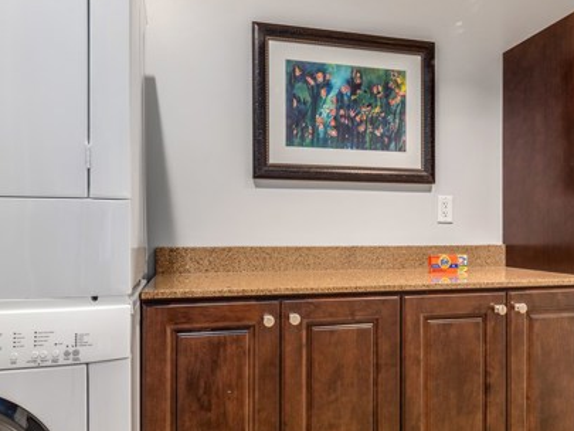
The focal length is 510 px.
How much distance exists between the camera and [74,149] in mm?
1278

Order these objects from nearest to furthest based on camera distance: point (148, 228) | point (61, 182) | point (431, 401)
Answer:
point (61, 182), point (431, 401), point (148, 228)

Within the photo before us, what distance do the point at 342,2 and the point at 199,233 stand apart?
1159 mm

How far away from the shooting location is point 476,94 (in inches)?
91.5

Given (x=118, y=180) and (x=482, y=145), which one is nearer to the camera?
(x=118, y=180)

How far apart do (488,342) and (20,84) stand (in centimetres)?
150

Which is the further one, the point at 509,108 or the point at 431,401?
the point at 509,108

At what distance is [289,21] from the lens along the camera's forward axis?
218cm

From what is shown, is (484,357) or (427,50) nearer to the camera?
(484,357)

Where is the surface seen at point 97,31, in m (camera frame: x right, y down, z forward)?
(-0.44, -0.43, 1.29)

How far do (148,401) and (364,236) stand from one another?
1.14 meters

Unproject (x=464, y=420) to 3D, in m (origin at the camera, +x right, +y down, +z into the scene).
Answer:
(0.58, 0.67, 1.59)

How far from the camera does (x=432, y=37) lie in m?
2.31

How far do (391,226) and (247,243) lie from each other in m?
0.63

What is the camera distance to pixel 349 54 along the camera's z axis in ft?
7.22

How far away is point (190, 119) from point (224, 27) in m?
0.40

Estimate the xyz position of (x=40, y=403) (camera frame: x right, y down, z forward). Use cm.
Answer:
(-56, 43, 121)

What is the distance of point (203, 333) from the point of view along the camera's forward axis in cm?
146

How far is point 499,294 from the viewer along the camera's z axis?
1628 millimetres

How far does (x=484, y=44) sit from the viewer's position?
92.5 inches

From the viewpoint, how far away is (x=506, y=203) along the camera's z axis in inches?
89.8

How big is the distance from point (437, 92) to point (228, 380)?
1568 mm

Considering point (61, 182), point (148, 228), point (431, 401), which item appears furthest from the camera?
point (148, 228)
